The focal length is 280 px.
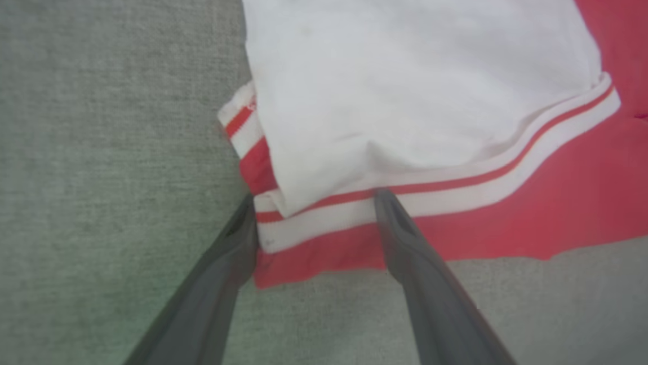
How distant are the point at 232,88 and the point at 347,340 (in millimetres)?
114

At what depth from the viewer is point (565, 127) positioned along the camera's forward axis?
5.12 inches

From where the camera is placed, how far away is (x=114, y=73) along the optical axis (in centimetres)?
8.4

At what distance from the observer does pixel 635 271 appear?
18.9cm

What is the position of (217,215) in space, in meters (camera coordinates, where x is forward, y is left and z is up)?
(0.097, 0.037, -0.011)

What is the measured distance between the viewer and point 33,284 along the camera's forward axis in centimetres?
8.4

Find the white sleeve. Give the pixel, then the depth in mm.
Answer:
[411,69], 106 mm

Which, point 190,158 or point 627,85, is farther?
point 627,85

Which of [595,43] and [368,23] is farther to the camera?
[595,43]

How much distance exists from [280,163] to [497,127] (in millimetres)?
96

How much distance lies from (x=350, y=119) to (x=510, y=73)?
8.1 cm

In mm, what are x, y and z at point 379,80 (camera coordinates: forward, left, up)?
(102, -21, 38)

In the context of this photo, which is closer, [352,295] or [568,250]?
[352,295]

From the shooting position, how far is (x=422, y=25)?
0.344ft

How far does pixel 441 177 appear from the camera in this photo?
4.53 inches

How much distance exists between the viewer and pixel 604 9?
0.447 feet

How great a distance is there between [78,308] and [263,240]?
63 mm

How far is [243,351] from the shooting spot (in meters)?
0.11
